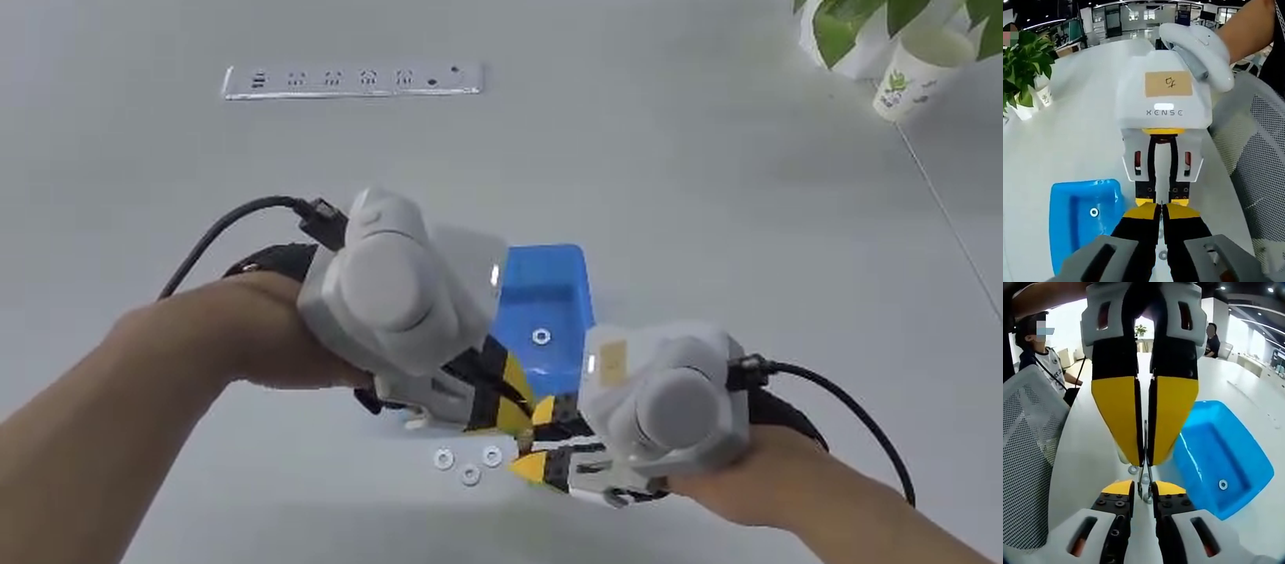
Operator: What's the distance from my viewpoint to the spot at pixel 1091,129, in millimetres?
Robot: 334
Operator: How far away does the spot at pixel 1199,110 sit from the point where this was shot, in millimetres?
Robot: 70
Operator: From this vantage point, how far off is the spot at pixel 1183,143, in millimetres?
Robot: 134
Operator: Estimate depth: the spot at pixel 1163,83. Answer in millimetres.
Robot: 70
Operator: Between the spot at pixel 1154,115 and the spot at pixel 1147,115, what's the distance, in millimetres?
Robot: 4
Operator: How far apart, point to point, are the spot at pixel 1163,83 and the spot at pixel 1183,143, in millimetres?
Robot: 78
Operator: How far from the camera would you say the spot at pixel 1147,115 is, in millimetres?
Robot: 72
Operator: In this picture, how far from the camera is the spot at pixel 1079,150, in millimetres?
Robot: 294
